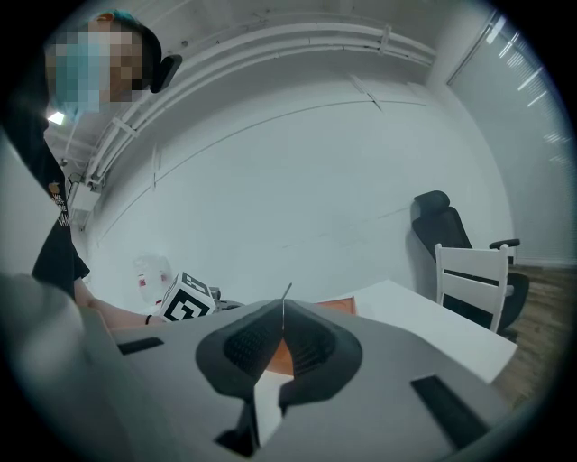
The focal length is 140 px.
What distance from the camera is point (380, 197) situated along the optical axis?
83.9 cm

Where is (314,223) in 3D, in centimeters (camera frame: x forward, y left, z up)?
(88.7, -17.2, 4.7)

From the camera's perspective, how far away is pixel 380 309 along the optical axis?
1.285ft

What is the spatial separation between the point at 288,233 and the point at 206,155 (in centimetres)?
102.7

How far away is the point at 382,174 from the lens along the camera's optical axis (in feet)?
2.77

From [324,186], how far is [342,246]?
42.5 cm

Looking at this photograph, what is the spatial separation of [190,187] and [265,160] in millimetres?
720

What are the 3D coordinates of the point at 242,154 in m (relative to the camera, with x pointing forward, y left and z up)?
(0.993, 0.373, 0.614)

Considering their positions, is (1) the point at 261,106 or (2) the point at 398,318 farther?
(1) the point at 261,106

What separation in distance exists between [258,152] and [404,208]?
3.888 feet

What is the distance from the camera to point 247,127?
101.2 centimetres

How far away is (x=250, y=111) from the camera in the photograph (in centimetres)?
102.9

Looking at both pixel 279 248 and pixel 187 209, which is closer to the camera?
pixel 279 248

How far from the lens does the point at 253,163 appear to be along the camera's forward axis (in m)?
0.97

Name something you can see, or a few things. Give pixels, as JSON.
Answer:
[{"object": "box", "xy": [335, 306]}]

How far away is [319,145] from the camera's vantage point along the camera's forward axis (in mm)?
918

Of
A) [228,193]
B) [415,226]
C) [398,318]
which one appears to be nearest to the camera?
[398,318]

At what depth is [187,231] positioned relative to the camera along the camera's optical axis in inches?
39.97
